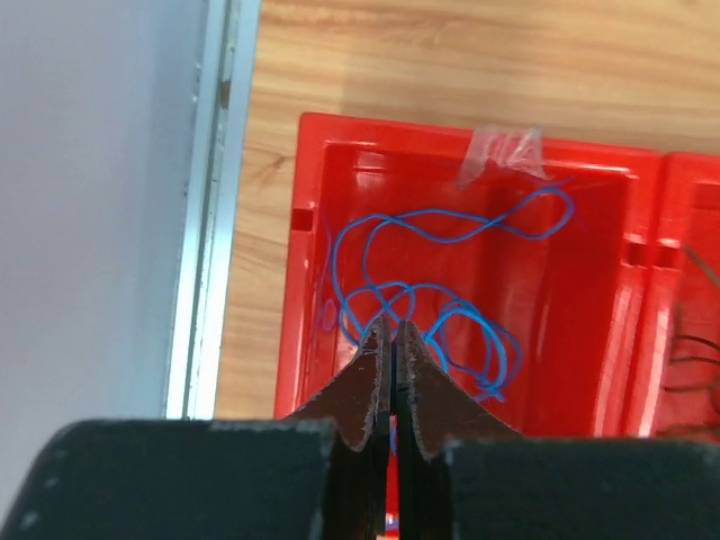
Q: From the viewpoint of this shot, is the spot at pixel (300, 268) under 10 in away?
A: yes
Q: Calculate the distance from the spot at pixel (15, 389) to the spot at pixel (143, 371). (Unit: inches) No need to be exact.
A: 4 in
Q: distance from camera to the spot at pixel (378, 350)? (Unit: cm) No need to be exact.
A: 11 cm
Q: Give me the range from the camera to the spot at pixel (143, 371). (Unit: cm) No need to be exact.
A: 28 cm
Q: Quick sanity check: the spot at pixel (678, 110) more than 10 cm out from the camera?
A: yes
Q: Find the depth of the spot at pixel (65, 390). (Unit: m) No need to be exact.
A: 0.21 m
